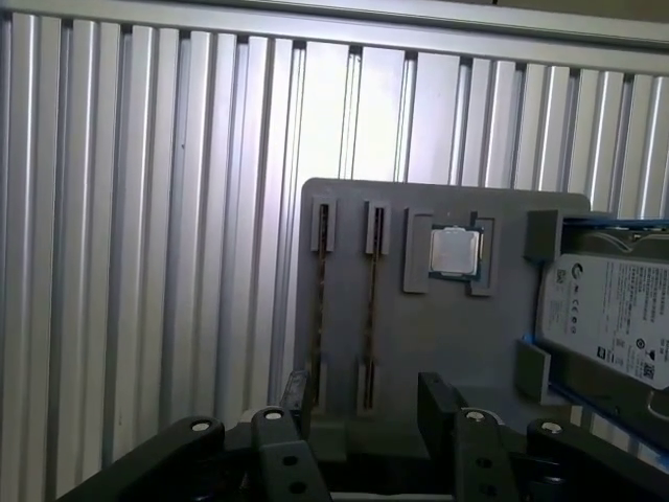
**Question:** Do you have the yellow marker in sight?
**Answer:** No.

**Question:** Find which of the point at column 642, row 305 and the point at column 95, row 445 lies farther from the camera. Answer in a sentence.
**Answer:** Between the point at column 642, row 305 and the point at column 95, row 445, the one lying at greater depth is the point at column 95, row 445.

